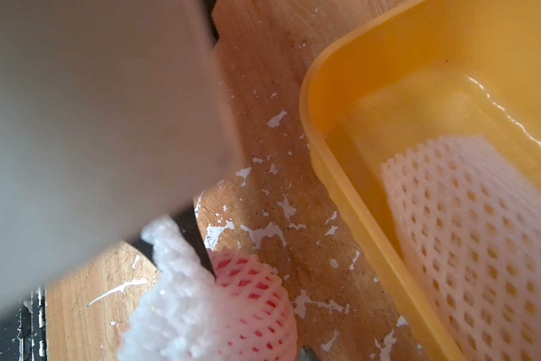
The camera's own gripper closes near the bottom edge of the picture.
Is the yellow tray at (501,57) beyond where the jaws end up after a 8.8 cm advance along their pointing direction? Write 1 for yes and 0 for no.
1
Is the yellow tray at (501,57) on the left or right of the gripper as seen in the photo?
right
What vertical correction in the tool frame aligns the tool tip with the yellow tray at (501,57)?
up: 8.9 cm
